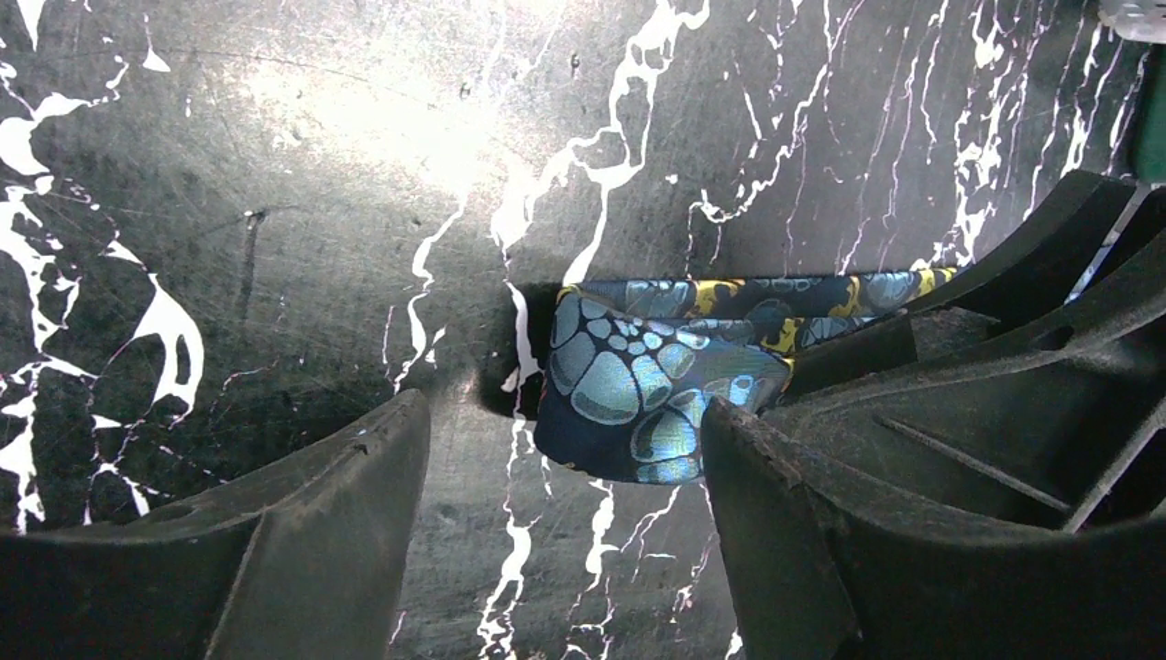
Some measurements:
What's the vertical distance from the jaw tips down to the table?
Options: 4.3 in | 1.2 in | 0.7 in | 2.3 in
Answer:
1.2 in
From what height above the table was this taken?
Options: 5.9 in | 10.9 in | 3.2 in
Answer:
5.9 in
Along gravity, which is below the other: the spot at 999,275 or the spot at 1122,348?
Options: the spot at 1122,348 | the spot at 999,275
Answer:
the spot at 999,275
